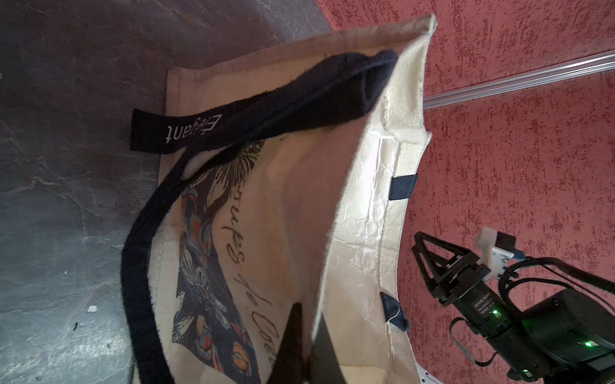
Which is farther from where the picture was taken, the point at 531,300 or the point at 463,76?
the point at 463,76

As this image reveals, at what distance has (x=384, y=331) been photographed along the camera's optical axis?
0.282 meters

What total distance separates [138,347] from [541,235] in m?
0.925

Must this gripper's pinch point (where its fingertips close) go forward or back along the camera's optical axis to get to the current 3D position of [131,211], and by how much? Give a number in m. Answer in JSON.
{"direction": "forward", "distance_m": 0.119}

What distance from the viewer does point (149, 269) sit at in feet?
0.712

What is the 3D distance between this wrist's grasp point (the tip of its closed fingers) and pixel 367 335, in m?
0.226

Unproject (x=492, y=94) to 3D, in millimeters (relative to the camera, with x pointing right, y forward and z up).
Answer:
(640, 733, 307)

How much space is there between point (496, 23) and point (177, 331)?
2.779 feet

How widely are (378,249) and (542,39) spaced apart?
713 millimetres

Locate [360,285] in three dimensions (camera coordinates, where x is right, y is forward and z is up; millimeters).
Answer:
(74, 289, -120)

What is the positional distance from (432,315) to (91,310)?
2.854 feet

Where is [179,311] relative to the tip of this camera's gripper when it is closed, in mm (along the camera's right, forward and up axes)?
(-128, 123, -65)

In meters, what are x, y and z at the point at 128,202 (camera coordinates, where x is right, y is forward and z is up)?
(-0.175, 0.212, -0.012)

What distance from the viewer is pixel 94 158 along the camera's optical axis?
0.193 metres

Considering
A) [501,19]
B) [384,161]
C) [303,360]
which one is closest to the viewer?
[303,360]

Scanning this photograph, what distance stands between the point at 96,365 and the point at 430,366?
2.883 feet

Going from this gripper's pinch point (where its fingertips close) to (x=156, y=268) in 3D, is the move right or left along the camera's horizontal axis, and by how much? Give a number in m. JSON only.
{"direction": "left", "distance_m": 0.154}

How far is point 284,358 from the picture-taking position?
0.215 ft

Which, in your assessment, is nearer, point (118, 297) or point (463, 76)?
point (118, 297)

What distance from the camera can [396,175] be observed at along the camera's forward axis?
302 mm

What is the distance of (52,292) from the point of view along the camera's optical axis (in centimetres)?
17.3

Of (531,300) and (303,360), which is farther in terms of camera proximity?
(531,300)

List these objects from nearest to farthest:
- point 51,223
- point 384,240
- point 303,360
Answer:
point 303,360
point 51,223
point 384,240

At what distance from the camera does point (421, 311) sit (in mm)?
745

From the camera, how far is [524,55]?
23.90 inches

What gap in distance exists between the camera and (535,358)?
0.273 metres

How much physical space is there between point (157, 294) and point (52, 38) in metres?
0.228
